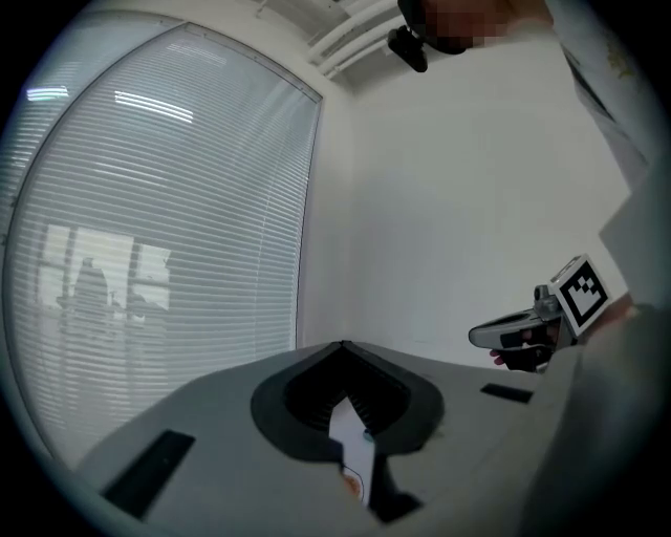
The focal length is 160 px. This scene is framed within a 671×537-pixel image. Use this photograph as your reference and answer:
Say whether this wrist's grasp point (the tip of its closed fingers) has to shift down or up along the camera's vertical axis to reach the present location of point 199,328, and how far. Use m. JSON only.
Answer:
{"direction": "down", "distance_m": 0.126}

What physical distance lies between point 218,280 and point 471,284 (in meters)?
0.83

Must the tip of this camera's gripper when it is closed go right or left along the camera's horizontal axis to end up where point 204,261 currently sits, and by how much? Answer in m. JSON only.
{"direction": "left", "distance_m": 0.399}

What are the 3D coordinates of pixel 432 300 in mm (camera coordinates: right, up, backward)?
(359, -126, -541)

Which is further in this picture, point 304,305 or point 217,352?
point 304,305

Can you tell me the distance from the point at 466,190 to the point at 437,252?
0.28 m

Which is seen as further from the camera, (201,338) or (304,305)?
(304,305)

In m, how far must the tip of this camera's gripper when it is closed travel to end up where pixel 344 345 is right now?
0.01

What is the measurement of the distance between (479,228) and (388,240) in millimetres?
376

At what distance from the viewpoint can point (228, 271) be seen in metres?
0.44

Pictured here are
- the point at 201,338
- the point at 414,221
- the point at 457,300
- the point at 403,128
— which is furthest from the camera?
the point at 403,128

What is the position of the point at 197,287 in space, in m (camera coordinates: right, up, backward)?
(-0.403, -0.059, -0.367)

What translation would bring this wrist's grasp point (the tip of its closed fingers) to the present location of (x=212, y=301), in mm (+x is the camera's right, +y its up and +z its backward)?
(-383, -49, -286)

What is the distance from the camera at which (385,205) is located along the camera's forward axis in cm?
72.8

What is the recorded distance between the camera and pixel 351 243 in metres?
0.83

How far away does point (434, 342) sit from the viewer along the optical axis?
1.661 ft

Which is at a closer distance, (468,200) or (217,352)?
(217,352)

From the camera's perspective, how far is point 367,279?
2.431 ft

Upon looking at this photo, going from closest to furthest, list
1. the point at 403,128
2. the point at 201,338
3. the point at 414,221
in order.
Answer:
the point at 201,338 < the point at 414,221 < the point at 403,128

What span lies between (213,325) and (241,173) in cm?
51.7

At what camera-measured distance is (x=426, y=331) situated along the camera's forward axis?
0.54 m

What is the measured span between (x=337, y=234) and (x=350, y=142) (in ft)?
2.43

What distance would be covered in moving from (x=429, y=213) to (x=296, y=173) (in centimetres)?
60.1

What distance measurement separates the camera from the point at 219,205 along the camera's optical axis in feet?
1.37

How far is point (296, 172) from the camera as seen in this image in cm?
63.6

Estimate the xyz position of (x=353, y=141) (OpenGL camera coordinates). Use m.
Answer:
(0.114, 0.893, -0.941)

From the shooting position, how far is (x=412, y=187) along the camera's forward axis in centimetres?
64.5
